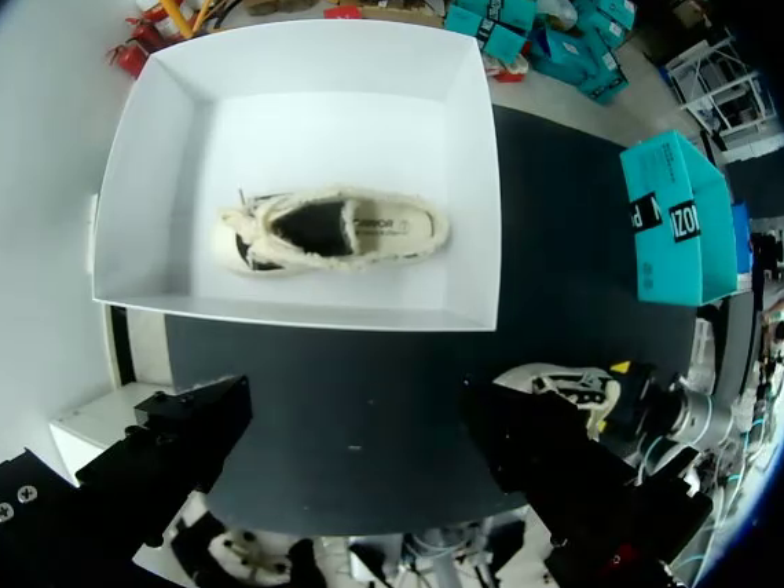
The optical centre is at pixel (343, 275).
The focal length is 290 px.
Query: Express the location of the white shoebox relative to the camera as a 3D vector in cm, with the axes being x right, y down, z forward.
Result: (-6.7, -24.0, 33.8)
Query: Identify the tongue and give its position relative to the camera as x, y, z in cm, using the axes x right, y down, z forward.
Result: (-3.4, -4.9, 28.2)
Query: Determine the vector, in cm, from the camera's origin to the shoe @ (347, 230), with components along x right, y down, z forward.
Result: (-0.6, -4.6, 26.1)
